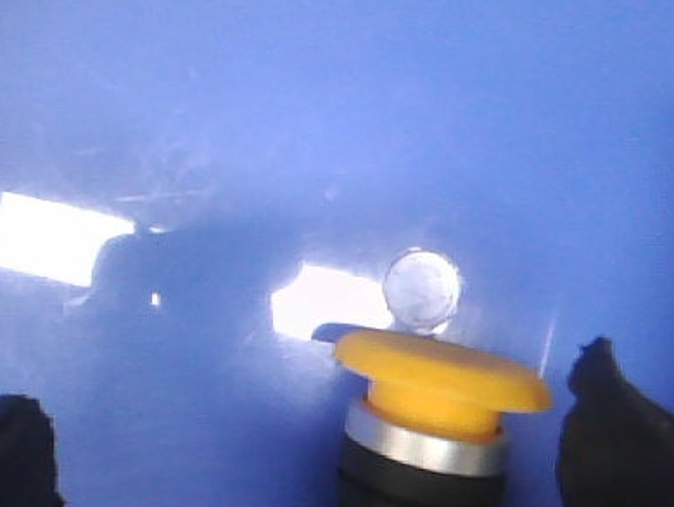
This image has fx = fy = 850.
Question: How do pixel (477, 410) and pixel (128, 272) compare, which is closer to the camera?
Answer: Pixel (477, 410).

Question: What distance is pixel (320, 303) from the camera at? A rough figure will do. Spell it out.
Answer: Seventeen centimetres.

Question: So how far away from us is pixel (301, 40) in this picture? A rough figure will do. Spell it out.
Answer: Seventeen centimetres.

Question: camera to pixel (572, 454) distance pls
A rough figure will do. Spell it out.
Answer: Eleven centimetres.

